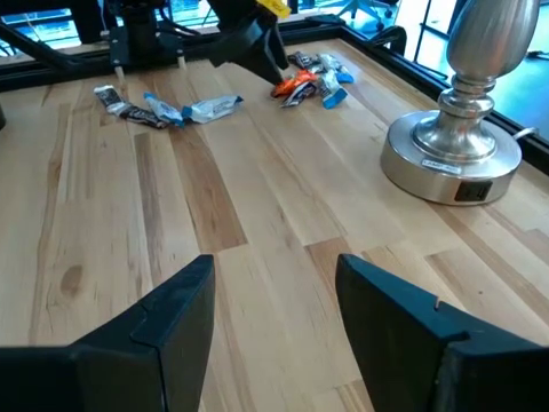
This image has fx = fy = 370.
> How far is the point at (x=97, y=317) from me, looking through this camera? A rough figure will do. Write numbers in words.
twenty-seven centimetres
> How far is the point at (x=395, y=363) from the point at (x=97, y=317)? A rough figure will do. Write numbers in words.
twenty-six centimetres
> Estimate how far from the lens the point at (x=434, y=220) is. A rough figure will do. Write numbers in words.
thirty-six centimetres
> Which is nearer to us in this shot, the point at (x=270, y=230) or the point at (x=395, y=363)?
the point at (x=395, y=363)
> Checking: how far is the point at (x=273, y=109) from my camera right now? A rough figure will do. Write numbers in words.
fifty-two centimetres
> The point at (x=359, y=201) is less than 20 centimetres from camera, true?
no
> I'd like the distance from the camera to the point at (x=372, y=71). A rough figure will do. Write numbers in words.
sixty-one centimetres
